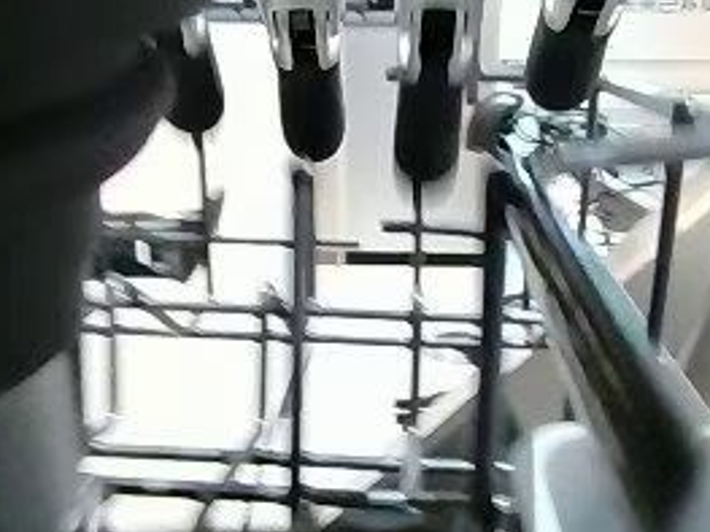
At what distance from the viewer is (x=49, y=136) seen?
71 mm

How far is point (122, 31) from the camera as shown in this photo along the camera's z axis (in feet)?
0.23

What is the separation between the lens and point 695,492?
0.08m

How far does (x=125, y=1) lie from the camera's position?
0.07 metres

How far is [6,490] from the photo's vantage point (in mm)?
121

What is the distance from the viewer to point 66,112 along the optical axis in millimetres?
71
